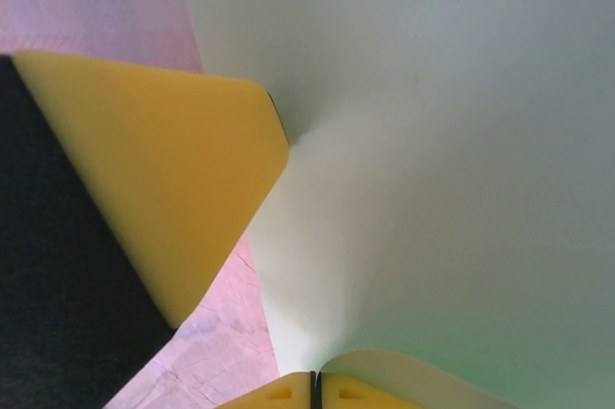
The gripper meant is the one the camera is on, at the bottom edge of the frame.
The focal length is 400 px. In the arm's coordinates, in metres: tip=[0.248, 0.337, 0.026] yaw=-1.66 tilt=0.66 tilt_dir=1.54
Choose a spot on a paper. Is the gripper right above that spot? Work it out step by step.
Paper: at (447, 223)
Where the gripper would land: (347, 362)
Offset right in the image ≈ 0.018 m
Offset up in the image ≈ 0.044 m
Image right, in the arm's axes = (cos(yaw), sin(yaw)) = (cos(-1.66), sin(-1.66)) = (-0.089, -0.996)
Image up, in the arm's axes = (-sin(yaw), cos(yaw)) = (0.996, -0.089)
Move = offset right × image right + offset up × image up = 0.018 × (-0.089, -0.996) + 0.044 × (0.996, -0.089) = (0.042, -0.022) m
New position = tip + move = (0.248, 0.337) + (0.042, -0.022) = (0.290, 0.315) m
Length of the move = √(0.042² + (-0.022)²) = 0.047 m
Lined up (within 0.02 m)? 0.047 ≥ 0.02, so no
